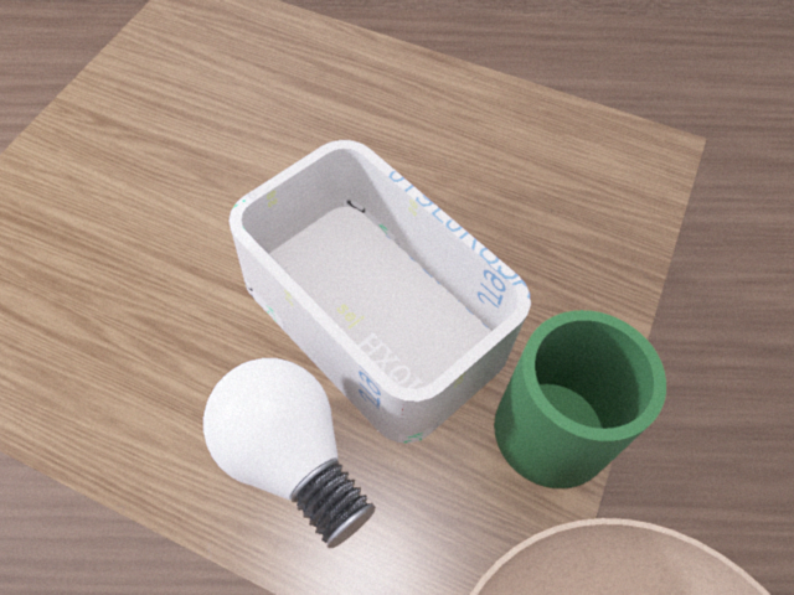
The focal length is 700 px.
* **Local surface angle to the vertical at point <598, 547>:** 26°
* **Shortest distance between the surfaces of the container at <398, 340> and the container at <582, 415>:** 1.0 centimetres
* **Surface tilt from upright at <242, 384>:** 66°
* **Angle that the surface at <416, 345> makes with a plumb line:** 90°
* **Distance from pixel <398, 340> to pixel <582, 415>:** 9.5 centimetres
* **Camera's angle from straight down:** 31°
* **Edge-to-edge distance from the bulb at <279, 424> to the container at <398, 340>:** 1.3 centimetres
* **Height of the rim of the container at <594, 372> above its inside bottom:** 6.6 centimetres
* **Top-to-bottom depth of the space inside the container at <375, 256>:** 4.8 centimetres
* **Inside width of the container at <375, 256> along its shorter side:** 7.2 centimetres
